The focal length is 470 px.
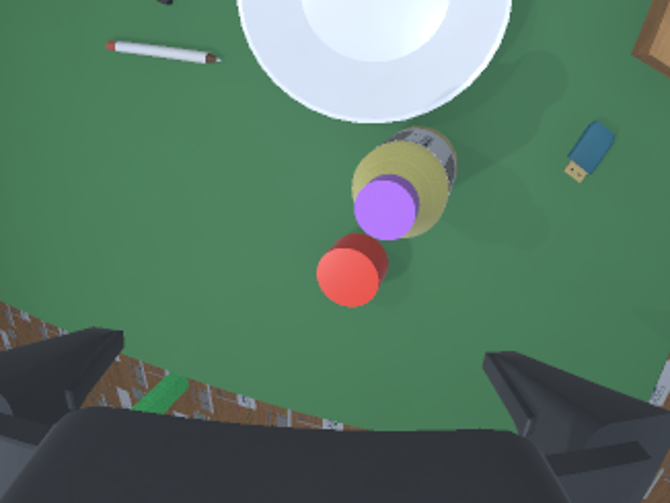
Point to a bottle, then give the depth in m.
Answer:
(403, 183), 0.218 m

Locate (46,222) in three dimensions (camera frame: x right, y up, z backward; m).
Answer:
(-0.339, 0.030, -0.478)

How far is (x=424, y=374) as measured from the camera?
381 millimetres

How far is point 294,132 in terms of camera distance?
1.108ft

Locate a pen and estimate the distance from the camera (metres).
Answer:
[163,52], 0.336 metres

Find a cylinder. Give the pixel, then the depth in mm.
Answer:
[352,269], 330 mm

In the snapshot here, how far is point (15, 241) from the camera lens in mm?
518

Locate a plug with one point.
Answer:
(588, 150)

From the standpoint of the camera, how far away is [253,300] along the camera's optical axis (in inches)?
16.15

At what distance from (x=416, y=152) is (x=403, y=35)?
101 millimetres

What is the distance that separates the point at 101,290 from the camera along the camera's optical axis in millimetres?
482

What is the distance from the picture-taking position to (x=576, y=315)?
31.8cm

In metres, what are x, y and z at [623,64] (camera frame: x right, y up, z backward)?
(0.188, 0.116, -0.245)

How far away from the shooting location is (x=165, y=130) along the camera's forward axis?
1.228 ft

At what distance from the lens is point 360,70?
0.298m
